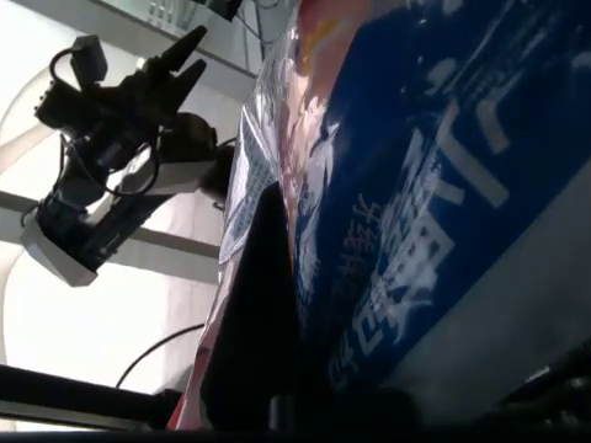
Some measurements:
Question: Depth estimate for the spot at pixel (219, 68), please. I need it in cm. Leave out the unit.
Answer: 295.5

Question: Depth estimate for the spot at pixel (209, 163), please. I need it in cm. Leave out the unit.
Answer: 55.3

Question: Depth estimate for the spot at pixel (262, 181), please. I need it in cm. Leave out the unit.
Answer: 11.2

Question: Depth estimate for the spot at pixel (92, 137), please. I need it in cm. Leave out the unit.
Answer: 55.3

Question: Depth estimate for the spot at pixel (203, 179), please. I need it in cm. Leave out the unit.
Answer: 56.2

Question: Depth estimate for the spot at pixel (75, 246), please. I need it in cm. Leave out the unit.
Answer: 67.9

